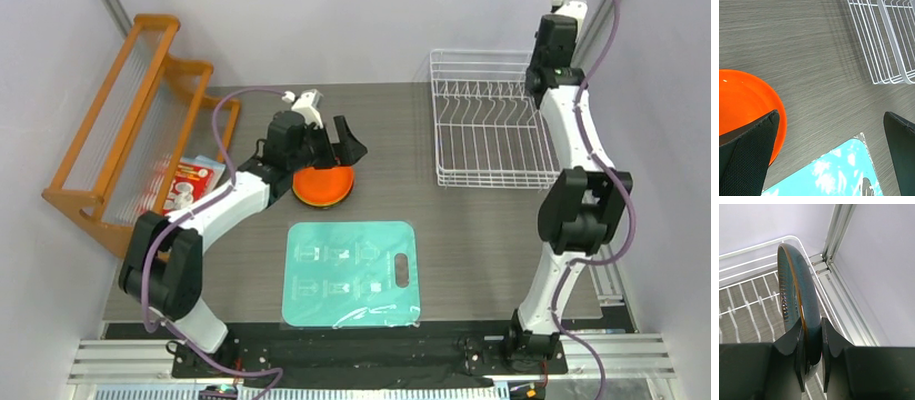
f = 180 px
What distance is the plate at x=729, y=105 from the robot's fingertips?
17.2cm.
